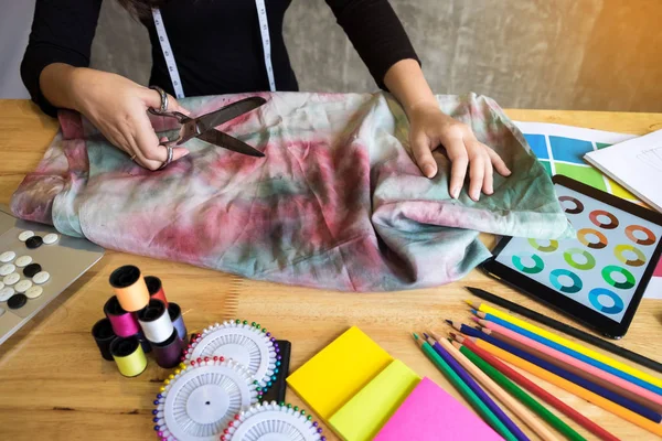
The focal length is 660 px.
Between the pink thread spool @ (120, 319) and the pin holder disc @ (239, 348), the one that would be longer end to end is the pin holder disc.
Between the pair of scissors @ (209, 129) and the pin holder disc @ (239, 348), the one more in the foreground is the pin holder disc.
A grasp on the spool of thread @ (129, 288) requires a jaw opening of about 2.7 cm.
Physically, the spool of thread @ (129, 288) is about 4.0 cm in length.
